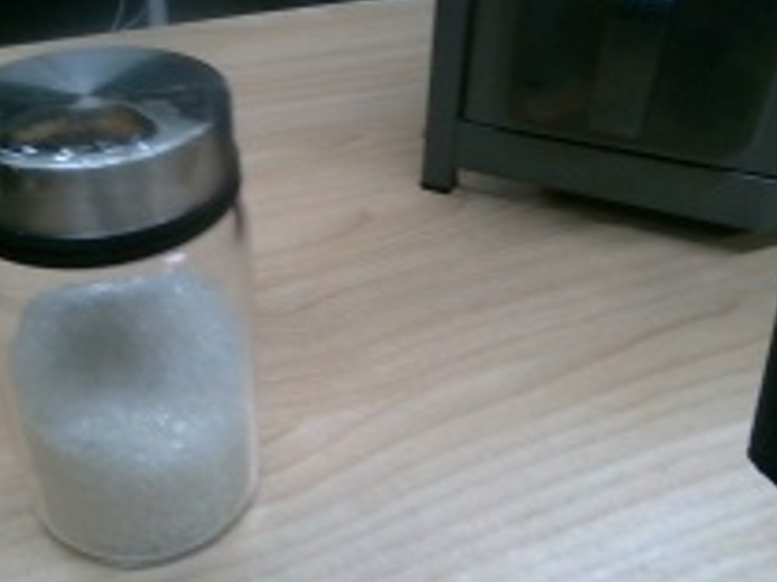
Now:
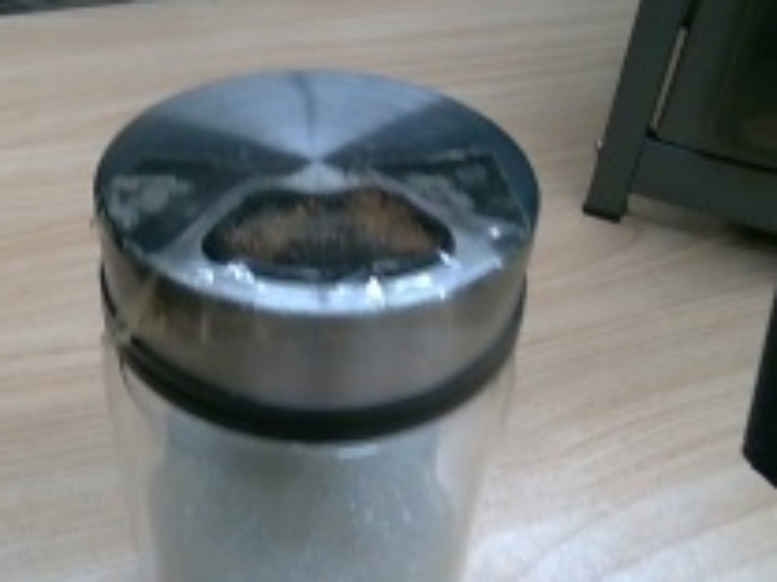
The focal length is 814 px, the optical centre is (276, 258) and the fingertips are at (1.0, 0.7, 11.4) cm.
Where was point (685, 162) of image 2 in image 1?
[491, 138]
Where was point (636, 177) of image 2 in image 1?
[457, 154]
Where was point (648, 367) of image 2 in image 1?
[455, 298]
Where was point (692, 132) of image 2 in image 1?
[490, 113]
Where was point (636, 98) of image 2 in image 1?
[446, 89]
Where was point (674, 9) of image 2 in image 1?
[459, 16]
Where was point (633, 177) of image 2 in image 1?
[454, 154]
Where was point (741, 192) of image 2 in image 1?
[535, 159]
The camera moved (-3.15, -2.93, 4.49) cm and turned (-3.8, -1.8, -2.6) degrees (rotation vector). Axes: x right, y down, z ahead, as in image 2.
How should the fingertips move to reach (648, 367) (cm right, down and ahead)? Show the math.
Match in image 1: (455, 298)
Lens distortion: small
Without the rotation = (455, 298) rotated by (3.8, 1.8, 2.6) degrees = (481, 253)
Parallax in x = 481 - 648 = -167 px
Pixels from centre = 481 - 276 = 205 px
Depth = (focal length * move right - pixels from centre * move ahead) / parallax = (814 * (-3.15) - 205 * 4.49) / (-167) = (-2564.1 - 920.45) / (-167) = -3484.55 / (-167) = 20.9 cm
Right of the camera = (x - centre x) * depth / focal length = (648 - 276) * 20.9 / 814 = 9.6 cm
Down from the camera = (y - centre y) * depth / focal length = (367 - 258) * 20.9 / 814 = 2.8 cm
From the fingertips = (right, down, depth) - fingertips = (9.6, 2.8, 20.9) - (1.0, 0.7, 11.4) = (8.6, 2.1, 9.5) cm
Between the fingers? no
